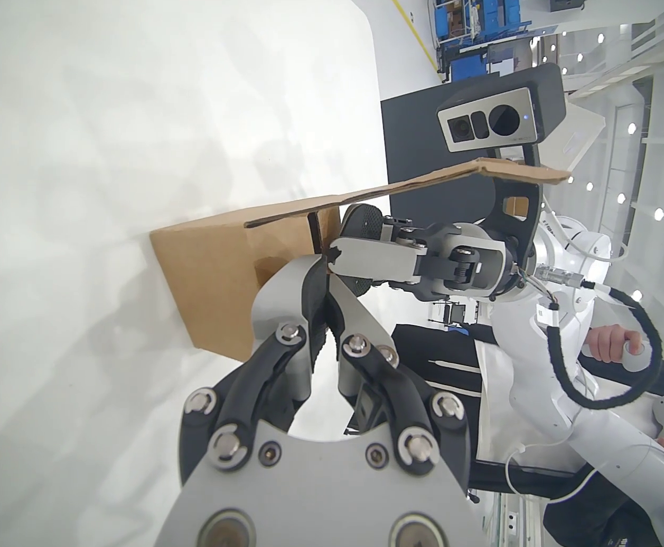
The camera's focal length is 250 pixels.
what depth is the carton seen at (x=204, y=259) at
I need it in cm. 12.3 cm
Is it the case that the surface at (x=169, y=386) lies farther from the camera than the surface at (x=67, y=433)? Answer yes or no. yes
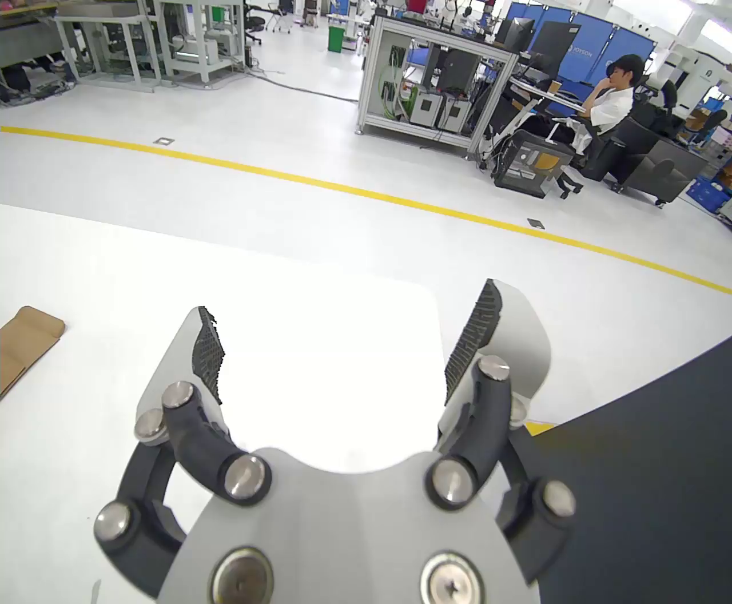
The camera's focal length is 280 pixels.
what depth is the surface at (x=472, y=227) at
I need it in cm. 185.8 cm
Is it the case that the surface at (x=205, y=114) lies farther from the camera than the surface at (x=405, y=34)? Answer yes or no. yes
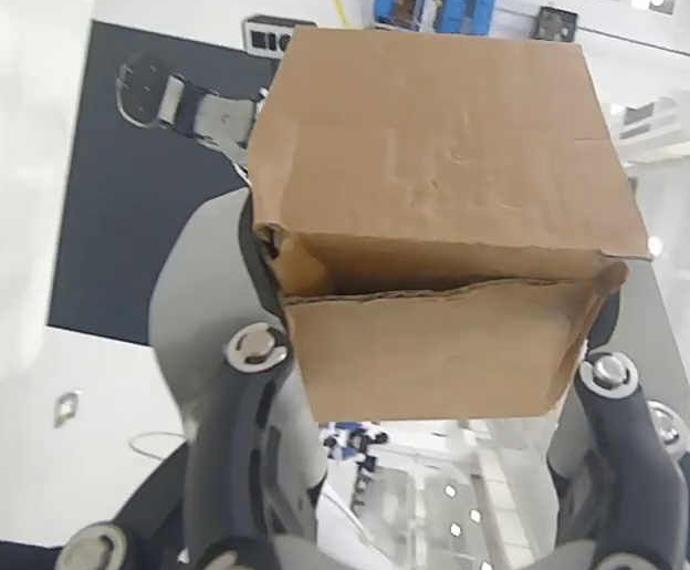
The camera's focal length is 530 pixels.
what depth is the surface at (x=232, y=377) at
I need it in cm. 8.5 cm
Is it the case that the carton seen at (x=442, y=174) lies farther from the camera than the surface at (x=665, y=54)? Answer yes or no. no
